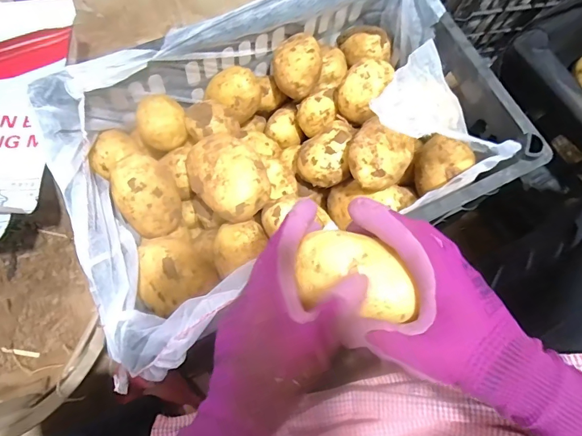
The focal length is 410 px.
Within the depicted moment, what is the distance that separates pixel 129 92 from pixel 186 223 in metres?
0.181

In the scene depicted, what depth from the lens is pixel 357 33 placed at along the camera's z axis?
1.962 ft

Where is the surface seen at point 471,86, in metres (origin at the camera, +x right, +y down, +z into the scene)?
(0.220, -0.161, 0.509)

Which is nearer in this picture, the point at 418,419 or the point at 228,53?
the point at 418,419

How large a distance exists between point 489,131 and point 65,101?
0.497 meters

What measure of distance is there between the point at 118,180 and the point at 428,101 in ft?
1.247

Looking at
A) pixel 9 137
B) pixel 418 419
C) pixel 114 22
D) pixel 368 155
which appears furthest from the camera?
pixel 114 22

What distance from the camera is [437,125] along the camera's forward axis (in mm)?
500

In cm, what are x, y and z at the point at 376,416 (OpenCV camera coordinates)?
(7.7, 18.0, 37.3)

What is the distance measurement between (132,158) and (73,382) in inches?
11.08

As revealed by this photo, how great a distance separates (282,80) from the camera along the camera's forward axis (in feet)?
1.742

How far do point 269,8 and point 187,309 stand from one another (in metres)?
0.365

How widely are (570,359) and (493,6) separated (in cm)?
59.6

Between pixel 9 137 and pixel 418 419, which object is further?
pixel 9 137

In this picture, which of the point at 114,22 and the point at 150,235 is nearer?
the point at 150,235

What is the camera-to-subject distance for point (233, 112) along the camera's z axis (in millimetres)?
533

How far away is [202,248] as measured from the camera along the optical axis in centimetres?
50.5

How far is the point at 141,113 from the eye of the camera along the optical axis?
1.623 ft

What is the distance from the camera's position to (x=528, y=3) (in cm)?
69.9

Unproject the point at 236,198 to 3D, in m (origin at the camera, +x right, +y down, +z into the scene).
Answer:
(-0.060, -0.020, 0.435)

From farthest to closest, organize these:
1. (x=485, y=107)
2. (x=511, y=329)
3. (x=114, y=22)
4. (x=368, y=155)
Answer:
(x=114, y=22), (x=485, y=107), (x=368, y=155), (x=511, y=329)

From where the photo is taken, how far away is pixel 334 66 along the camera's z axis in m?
0.569

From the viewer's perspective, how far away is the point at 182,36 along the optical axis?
0.475 metres
